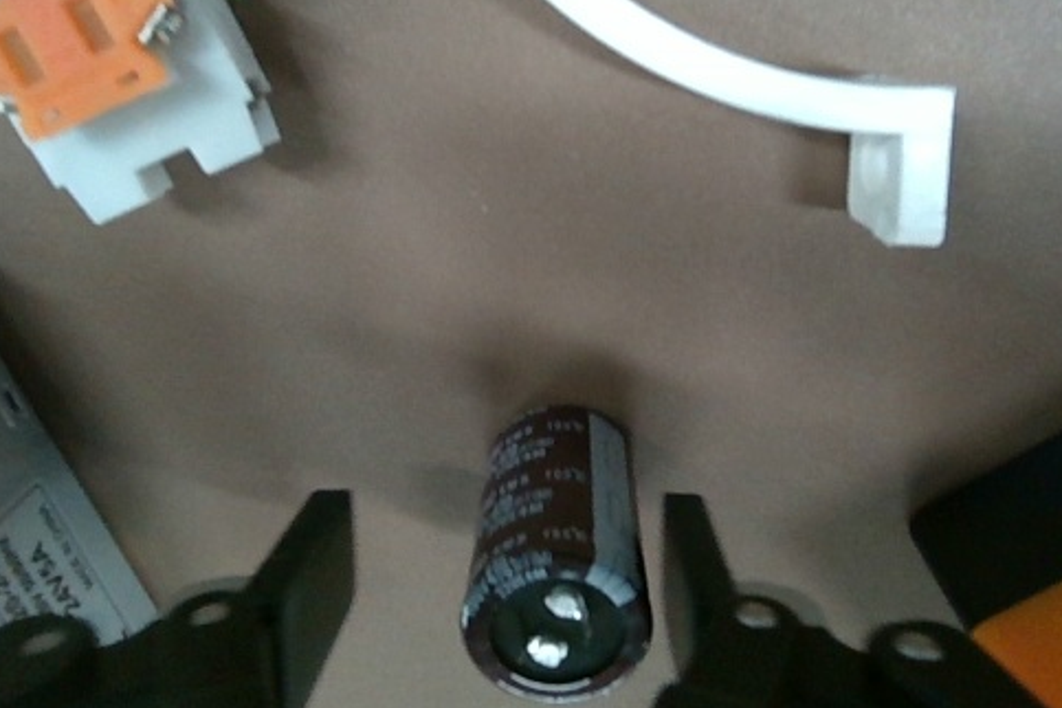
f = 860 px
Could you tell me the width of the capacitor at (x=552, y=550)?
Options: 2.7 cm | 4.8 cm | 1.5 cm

2.7 cm

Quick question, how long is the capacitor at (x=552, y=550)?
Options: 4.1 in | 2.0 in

2.0 in

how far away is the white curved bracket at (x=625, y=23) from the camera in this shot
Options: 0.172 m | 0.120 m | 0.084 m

0.120 m

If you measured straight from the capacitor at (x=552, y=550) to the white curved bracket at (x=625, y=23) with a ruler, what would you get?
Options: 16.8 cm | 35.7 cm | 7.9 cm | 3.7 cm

7.9 cm

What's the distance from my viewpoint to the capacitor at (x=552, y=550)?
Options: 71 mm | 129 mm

129 mm

